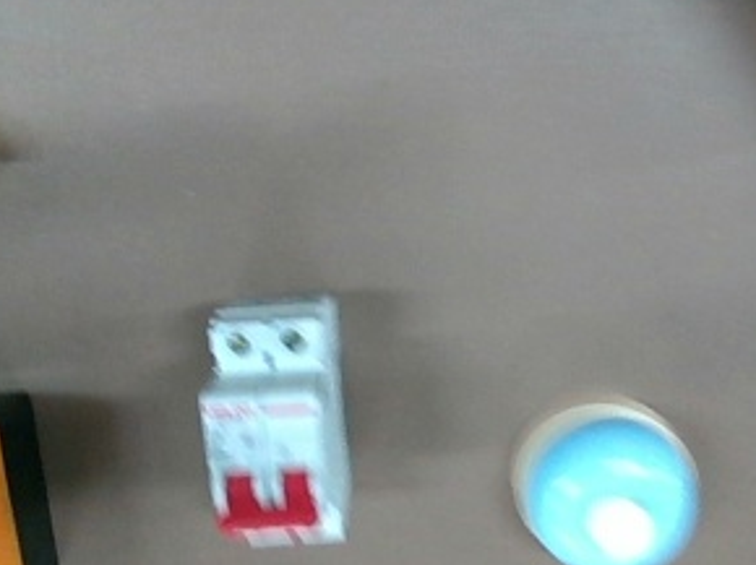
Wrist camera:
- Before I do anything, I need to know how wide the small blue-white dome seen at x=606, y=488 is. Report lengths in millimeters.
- ~68 mm.
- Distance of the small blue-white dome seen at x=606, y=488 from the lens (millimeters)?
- ~342 mm.
